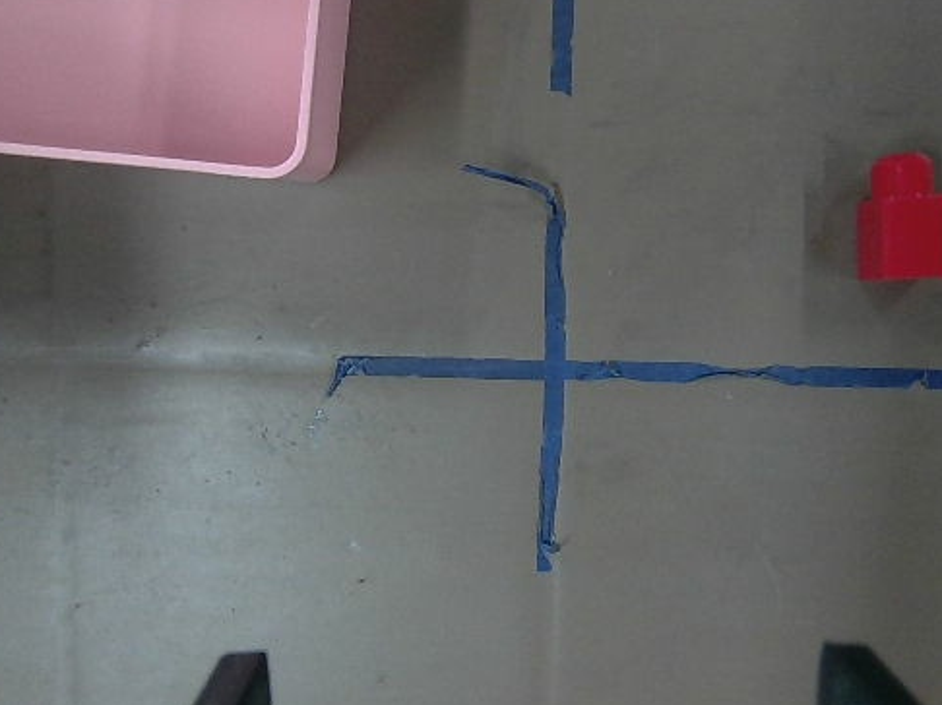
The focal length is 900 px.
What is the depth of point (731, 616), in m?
0.45
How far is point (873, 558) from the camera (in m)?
0.45
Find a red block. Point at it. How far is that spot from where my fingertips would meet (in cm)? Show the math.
Where the fingertips would meet: at (539, 669), depth ≈ 16.0 cm
Red block: at (906, 223), depth ≈ 40.4 cm
Ahead = object depth − fingertip depth = 40.4 − 16.0 = 24.4 cm
Right of the fingertips ≈ 18.2 cm
Down from the fingertips ≈ -11.2 cm
Distance = √(ahead² + right² + down²) = √(24.4² + 18.2² + (-11.2)²) = 32.4 cm
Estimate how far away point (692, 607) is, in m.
0.45
